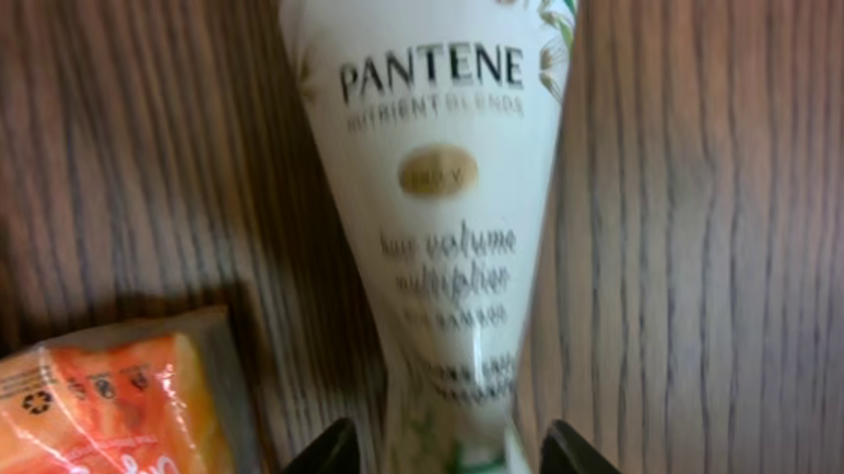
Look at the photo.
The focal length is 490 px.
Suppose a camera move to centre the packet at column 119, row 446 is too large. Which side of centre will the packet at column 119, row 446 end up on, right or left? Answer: right
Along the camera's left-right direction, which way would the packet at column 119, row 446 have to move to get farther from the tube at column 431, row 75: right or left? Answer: left
